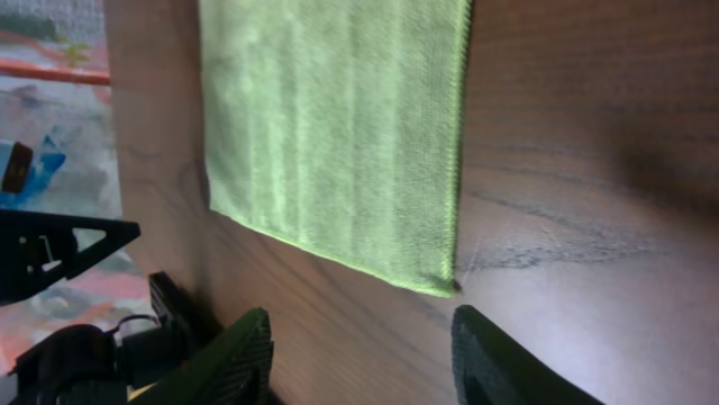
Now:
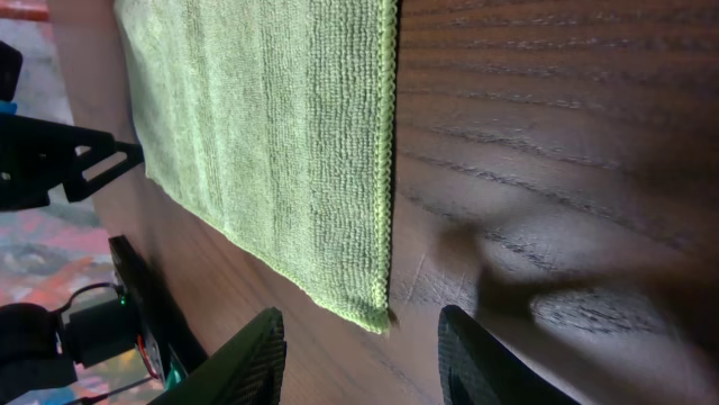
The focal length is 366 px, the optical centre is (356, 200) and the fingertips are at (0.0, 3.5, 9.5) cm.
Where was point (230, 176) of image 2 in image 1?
[311, 195]
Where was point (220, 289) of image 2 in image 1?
[282, 301]
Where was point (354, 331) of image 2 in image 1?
[420, 306]
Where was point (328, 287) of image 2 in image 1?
[406, 266]
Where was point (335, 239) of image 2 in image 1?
[413, 227]
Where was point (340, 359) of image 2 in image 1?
[407, 333]
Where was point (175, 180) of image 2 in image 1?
[247, 208]
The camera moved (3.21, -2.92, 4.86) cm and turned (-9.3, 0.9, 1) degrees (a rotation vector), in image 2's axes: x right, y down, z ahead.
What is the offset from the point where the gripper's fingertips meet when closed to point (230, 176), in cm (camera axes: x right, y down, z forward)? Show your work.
In image 1: (311, 195)
Lens distortion: small
Without the rotation = (311, 195) rotated by (9.3, -0.9, -1) degrees = (304, 136)
Disparity in x = 304 - 230 = 74 px
Pixels from centre = 304 - 356 = -52 px
Depth = (focal length × move right - pixels from centre × move ahead) / disparity = (366 × 3.21 - (-52) × 4.86) / 74 = (1174.86 - (-252.72)) / 74 = 1427.58 / 74 = 19.3 cm
Right of the camera = (x - centre x) × depth / focal length = (230 - 356) × 19.3 / 366 = -6.6 cm
Down from the camera = (y - centre y) × depth / focal length = (176 - 200) × 19.3 / 366 = -1.3 cm
Offset = (right, down, depth) - fingertips = (-6.6, -1.3, 19.3) - (0.0, 3.5, 9.5) = (-6.6, -4.8, 9.8) cm
If I closed now, would that point be between the fingertips? no
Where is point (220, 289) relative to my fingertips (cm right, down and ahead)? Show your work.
In image 1: (282, 301)
Lens distortion: small
Without the rotation = (282, 301) rotated by (9.3, -0.9, -1) degrees = (280, 241)
Disparity in x = 280 - 220 = 60 px
Pixels from centre = 280 - 356 = -76 px
Depth = (focal length × move right - pixels from centre × move ahead) / disparity = (366 × 3.21 - (-76) × 4.86) / 60 = (1174.86 - (-369.36)) / 60 = 1544.22 / 60 = 25.7 cm
Right of the camera = (x - centre x) × depth / focal length = (220 - 356) × 25.7 / 366 = -9.5 cm
Down from the camera = (y - centre y) × depth / focal length = (289 - 200) × 25.7 / 366 = 6.2 cm
Offset = (right, down, depth) - fingertips = (-9.5, 6.2, 25.7) - (0.0, 3.5, 9.5) = (-9.5, 2.7, 16.2) cm
If I closed now, would that point be between the fingertips? no
